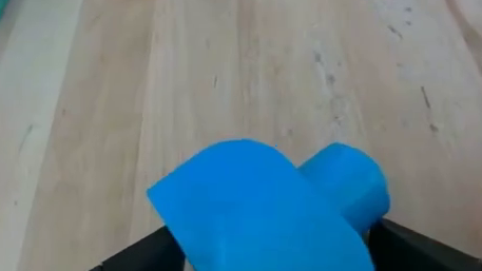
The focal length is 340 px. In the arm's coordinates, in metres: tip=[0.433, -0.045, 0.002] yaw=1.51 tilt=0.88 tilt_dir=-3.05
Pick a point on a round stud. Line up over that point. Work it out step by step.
Round stud: pixel (352, 184)
Going straight down, the gripper lands at: (275, 230)
Error right in the picture ≈ 0.023 m
Error up in the picture ≈ 0.003 m
Picture right, in the arm's axes = (cos(yaw), sin(yaw)) = (cos(1.51), sin(1.51)) = (0.061, 0.998)
Picture up, in the arm's axes = (-sin(yaw), cos(yaw)) = (-0.998, 0.061)
Move = error right * picture right + error up * picture up = 0.023 * (0.061, 0.998) + 0.003 * (-0.998, 0.061) = (-0.002, 0.023) m
Target = tip + move = (0.433, -0.045) + (-0.002, 0.023) = (0.431, -0.022) m
Distance to move = sqrt((-0.002)^2 + 0.023^2) = 0.023 m
Lined up before the move (within 0.02 m)? 0.023 >= 0.02, so no
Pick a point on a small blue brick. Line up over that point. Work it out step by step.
Small blue brick: pixel (268, 246)
Going straight down, the gripper lands at: (275, 230)
Error right in the picture ≈ 0.002 m
Error up in the picture ≈ -0.015 m
Picture right, in the arm's axes = (cos(yaw), sin(yaw)) = (cos(1.51), sin(1.51)) = (0.061, 0.998)
Picture up, in the arm's axes = (-sin(yaw), cos(yaw)) = (-0.998, 0.061)
Move = error right * picture right + error up * picture up = 0.002 * (0.061, 0.998) + (-0.015) * (-0.998, 0.061) = (0.015, 0.001) m
Target = tip + move = (0.433, -0.045) + (0.015, 0.001) = (0.448, -0.044) m
Distance to move = sqrt(0.015^2 + 0.001^2) = 0.015 m
Lined up before the move (within 0.02 m)? 0.015 < 0.02, so yes
